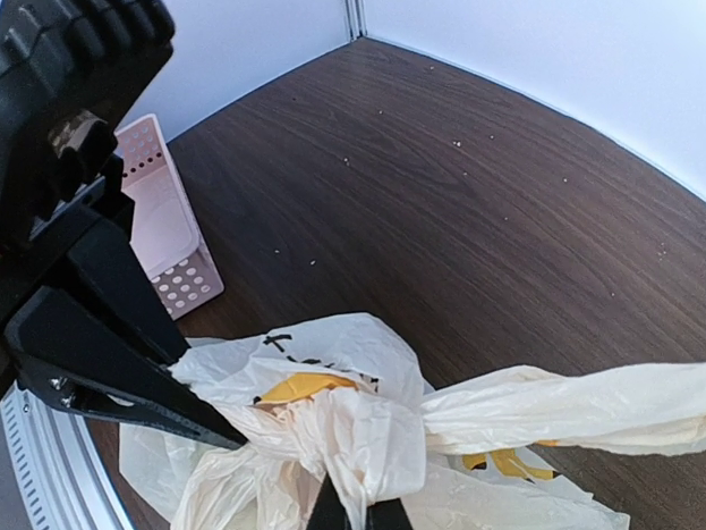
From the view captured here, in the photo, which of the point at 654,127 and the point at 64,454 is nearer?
the point at 64,454

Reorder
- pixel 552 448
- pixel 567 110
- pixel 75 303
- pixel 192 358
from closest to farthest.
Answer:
pixel 75 303, pixel 192 358, pixel 552 448, pixel 567 110

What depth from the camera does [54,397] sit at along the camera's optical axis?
0.098m

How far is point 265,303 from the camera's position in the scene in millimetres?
354

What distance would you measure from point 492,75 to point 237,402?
61.9 centimetres

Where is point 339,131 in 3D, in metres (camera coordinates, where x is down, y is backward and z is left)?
(-0.178, -0.493, 0.018)

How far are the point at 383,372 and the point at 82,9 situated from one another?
0.363ft

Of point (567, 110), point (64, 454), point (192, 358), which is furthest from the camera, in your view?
point (567, 110)

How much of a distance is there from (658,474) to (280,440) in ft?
1.029

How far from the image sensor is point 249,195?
443 millimetres

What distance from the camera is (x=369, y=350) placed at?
0.385 feet

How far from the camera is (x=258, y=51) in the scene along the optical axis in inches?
24.33

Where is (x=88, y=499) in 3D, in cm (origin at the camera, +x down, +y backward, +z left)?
(21.7, -25.0, 24.4)

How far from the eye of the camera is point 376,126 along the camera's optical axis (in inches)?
19.23

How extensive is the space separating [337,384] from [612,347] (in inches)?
11.64

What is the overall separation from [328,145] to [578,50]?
37.6 cm

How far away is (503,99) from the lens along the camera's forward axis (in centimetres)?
50.2

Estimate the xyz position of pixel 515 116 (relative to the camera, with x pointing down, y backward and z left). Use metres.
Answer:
(-0.206, -0.475, -0.225)

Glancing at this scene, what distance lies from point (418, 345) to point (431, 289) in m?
0.055

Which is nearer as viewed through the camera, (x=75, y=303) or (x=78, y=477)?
(x=75, y=303)

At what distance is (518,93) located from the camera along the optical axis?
509 millimetres

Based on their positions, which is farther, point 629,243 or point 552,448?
point 629,243

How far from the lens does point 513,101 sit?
496 mm
